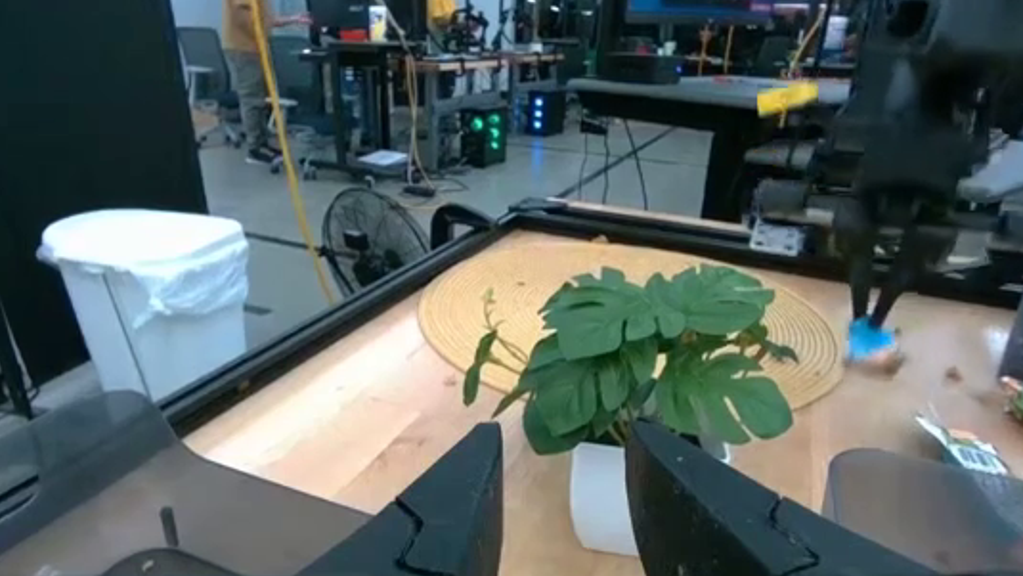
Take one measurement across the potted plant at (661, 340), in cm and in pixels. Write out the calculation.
Actual size ≈ 11.5 cm
Opposite edges: (532, 447), (743, 274)
Size in the image = √((743 - 532)² + (447 - 274)²) = 273 px
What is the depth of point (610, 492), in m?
0.275
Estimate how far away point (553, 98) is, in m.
5.647
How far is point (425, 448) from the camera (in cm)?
37.3
